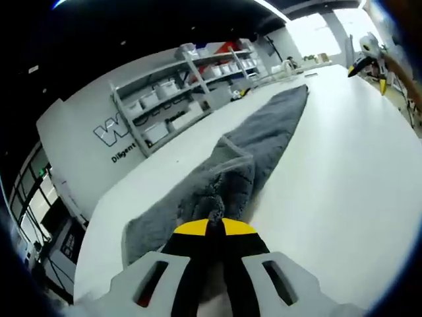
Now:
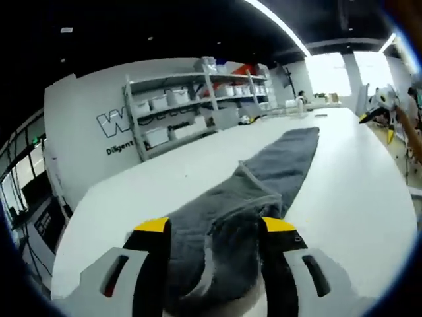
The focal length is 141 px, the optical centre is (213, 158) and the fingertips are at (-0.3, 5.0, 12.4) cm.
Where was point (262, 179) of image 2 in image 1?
[244, 146]
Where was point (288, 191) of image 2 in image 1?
[270, 153]
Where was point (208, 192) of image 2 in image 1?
[195, 170]
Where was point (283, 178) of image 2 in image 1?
[263, 141]
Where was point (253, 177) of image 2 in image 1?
[233, 146]
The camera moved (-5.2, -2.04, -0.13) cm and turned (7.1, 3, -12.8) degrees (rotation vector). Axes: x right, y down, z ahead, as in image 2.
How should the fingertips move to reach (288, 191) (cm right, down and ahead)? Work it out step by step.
Same point in image 1: (270, 153)
Lens distortion: too large to triangulate
Depth ≈ 20.4 cm
Right of the camera ≈ 12.3 cm
Down from the camera ≈ 5.6 cm
Offset = (right, down, depth) - fingertips = (12.3, 5.6, 20.4) - (-0.3, 5.0, 12.4) = (12.6, 0.6, 8.0) cm
Between the fingers? no
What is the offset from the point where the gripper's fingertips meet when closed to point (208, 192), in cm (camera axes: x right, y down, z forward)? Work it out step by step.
Same point in image 1: (195, 170)
Lens distortion: small
With the camera's turn undone = (195, 170) rotated by (-7.1, -3, 12.8) degrees = (183, 183)
Parallax in x = 183 - 208 = -25 px
Pixels from centre = 183 - 213 = -30 px
Depth = (focal length * move right - pixels from centre * move ahead) / parallax = (141 * (-5.2) - (-30) * (-0.13)) / (-25) = (-733.2 - 3.9) / (-25) = -737.1 / (-25) = 29.5 cm
Right of the camera ≈ -1.1 cm
Down from the camera ≈ 7.4 cm
Offset = (right, down, depth) - fingertips = (-1.1, 7.4, 29.5) - (-0.3, 5.0, 12.4) = (-0.8, 2.4, 17.1) cm
Between the fingers? no
